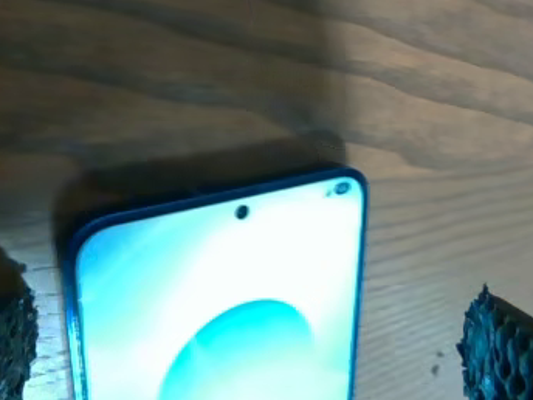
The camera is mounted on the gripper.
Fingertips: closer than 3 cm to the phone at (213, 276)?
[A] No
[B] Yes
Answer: [B] Yes
